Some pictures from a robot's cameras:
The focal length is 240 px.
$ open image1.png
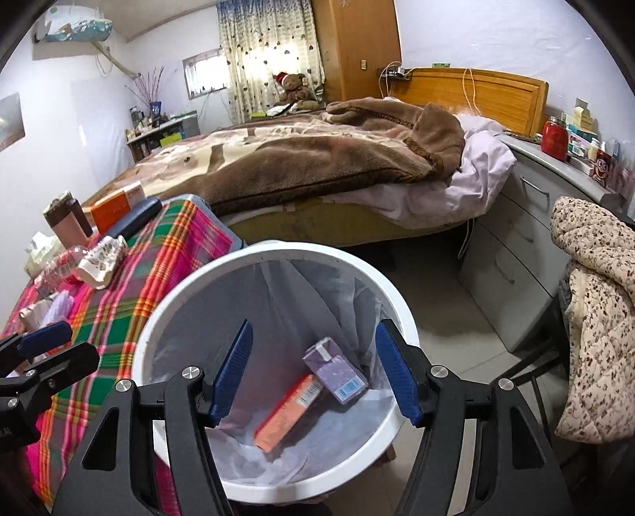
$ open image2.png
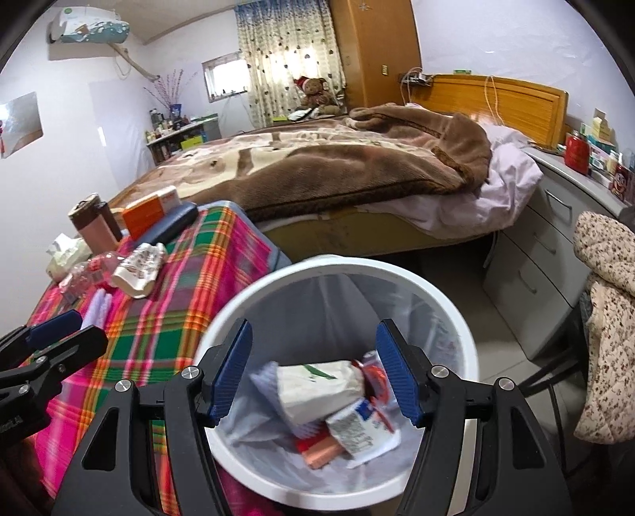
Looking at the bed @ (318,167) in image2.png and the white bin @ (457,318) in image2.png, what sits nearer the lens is the white bin.
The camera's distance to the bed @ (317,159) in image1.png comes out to 60cm.
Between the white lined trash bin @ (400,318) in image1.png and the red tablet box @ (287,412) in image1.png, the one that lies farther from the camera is the red tablet box.
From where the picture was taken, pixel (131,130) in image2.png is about 166cm away.
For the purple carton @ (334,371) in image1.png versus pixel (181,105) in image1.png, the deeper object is pixel (181,105) in image1.png.
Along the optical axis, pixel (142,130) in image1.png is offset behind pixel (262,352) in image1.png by 154cm.
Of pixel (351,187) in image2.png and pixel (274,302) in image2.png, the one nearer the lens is pixel (274,302) in image2.png.
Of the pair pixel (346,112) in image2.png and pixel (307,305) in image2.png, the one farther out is pixel (346,112) in image2.png.
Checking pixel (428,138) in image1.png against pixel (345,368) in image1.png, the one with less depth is pixel (345,368) in image1.png.
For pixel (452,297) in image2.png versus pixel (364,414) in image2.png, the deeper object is pixel (452,297) in image2.png.
